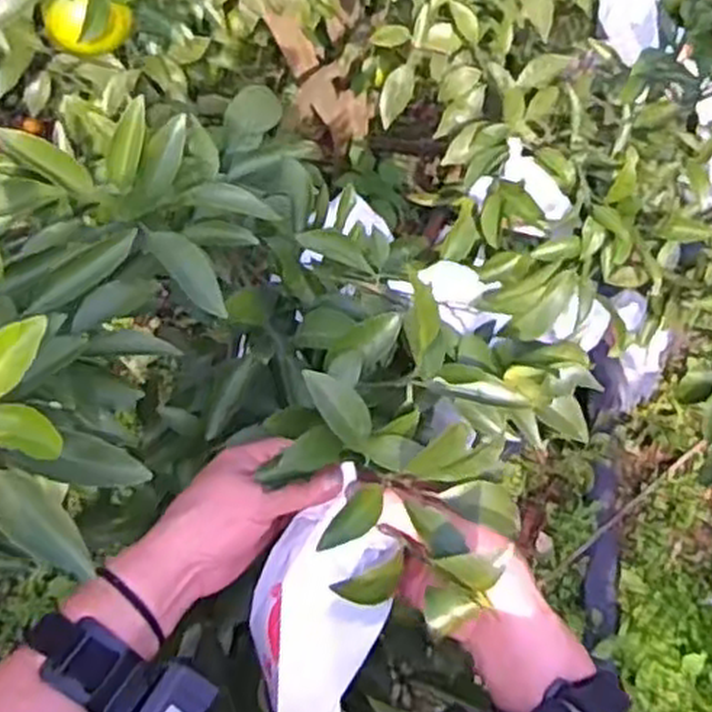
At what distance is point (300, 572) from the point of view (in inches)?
18.46

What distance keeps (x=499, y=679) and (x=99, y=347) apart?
0.283m

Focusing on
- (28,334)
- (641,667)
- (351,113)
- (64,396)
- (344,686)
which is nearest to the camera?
(28,334)

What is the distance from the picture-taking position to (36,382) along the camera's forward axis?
16.54 inches

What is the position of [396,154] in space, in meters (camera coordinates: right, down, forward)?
(0.083, -0.410, 1.732)

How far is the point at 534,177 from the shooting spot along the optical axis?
3.187 ft

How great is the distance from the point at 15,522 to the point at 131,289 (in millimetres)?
183

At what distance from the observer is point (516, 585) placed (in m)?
0.453

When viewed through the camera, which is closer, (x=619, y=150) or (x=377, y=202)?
(x=619, y=150)

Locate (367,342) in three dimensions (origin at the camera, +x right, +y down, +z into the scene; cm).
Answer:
(0.7, -0.8, 51.2)

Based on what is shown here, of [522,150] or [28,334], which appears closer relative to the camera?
[28,334]

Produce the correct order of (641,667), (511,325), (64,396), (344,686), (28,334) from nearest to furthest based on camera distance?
(28,334) → (64,396) → (344,686) → (511,325) → (641,667)

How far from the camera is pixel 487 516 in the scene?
47.4 cm

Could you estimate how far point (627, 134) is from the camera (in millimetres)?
947

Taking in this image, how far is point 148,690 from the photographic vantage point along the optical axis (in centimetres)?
44.8

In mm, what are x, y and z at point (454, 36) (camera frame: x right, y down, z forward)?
(118, -383, 1018)

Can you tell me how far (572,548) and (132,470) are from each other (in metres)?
1.103

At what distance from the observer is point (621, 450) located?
1453 millimetres

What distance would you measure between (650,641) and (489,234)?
75.6 centimetres

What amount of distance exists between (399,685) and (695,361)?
0.499 m

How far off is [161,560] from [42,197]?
0.826ft

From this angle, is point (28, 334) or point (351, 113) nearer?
point (28, 334)

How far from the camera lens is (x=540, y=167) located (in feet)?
3.169
